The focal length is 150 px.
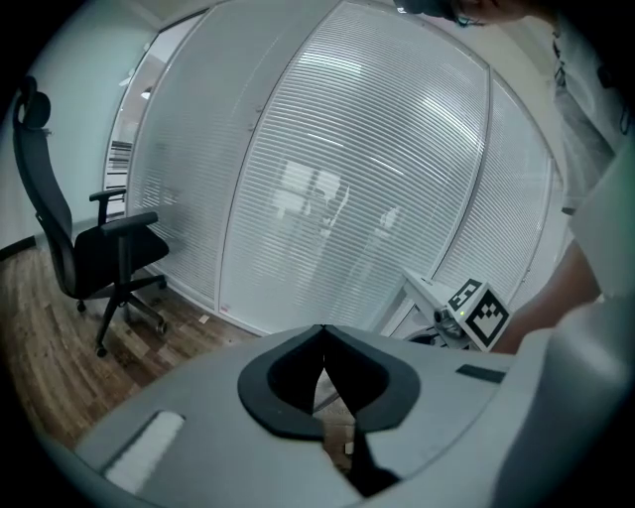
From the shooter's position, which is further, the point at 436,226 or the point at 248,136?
the point at 436,226

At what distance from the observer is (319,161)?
1.912 ft

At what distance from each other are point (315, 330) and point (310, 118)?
0.774 meters

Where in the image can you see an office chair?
(99, 253)

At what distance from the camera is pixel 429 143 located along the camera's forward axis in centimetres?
50.9

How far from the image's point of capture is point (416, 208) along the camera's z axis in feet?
2.021

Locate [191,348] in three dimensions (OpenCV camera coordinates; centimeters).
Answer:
(-68.1, 51.0, 58.5)

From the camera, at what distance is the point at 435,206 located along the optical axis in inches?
23.73

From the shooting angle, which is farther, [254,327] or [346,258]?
[254,327]

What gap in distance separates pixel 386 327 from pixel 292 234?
2.494ft

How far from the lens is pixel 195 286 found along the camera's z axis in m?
0.828

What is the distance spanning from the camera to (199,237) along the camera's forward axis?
715 mm

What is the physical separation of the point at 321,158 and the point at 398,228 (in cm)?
46.9

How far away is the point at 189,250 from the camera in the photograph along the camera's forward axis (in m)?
0.747

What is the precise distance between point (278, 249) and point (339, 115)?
68.0cm

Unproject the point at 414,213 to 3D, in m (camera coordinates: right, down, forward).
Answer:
(0.451, -0.192, 0.623)

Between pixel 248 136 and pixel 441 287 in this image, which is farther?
pixel 441 287

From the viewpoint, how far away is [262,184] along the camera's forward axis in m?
0.625
